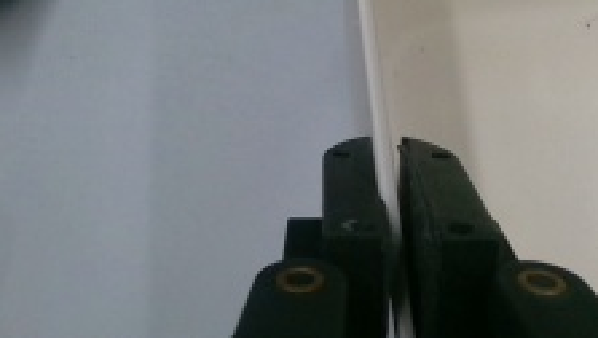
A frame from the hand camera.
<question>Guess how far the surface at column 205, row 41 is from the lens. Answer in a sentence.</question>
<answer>Relative to the camera, the surface at column 205, row 41 sits at a depth of 24.9 centimeters.</answer>
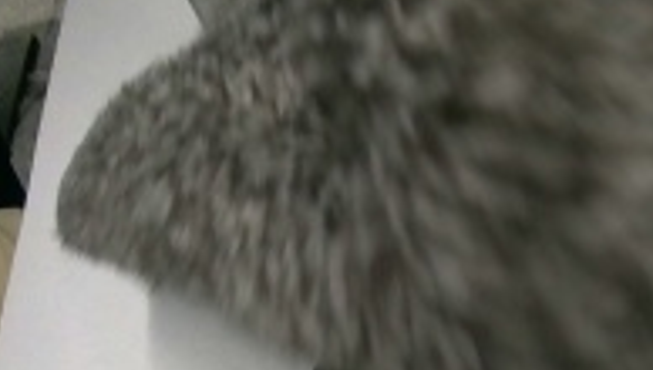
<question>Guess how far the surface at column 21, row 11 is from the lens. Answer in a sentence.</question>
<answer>Relative to the camera, the surface at column 21, row 11 sits at a depth of 155.0 centimeters.</answer>
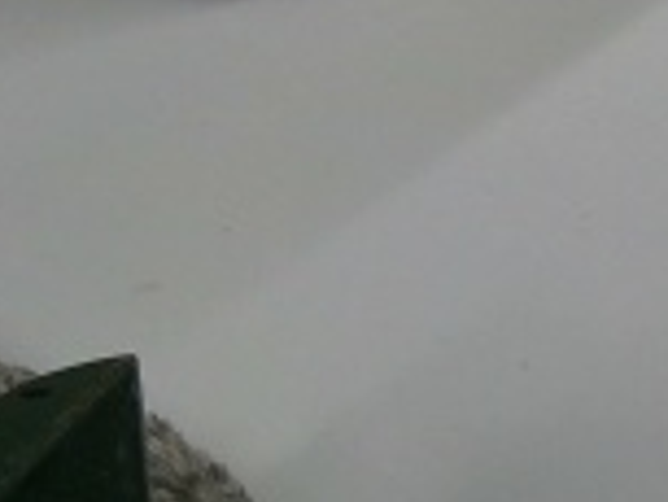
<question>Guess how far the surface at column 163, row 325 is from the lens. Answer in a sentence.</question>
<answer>Relative to the camera, the surface at column 163, row 325 sits at a depth of 20.2 centimeters.</answer>
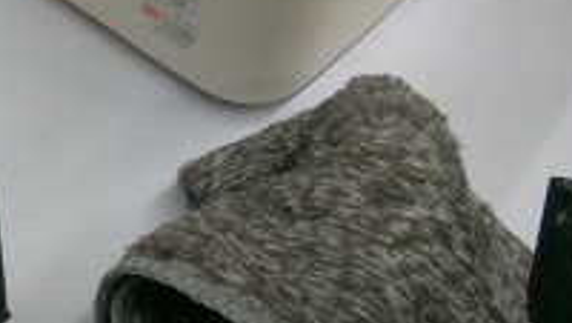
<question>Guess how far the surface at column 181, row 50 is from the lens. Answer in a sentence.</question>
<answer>Relative to the camera, the surface at column 181, row 50 sits at a depth of 24.1 centimeters.</answer>
